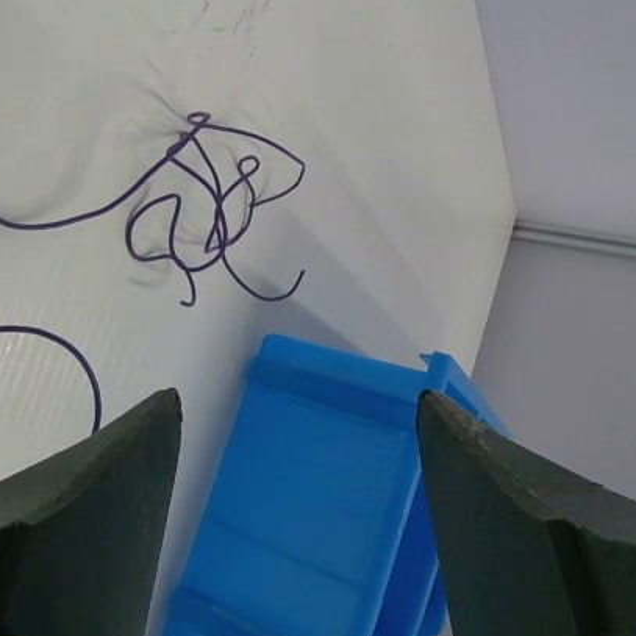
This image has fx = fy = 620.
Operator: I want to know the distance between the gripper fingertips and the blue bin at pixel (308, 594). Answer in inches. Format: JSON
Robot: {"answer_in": 7.8}
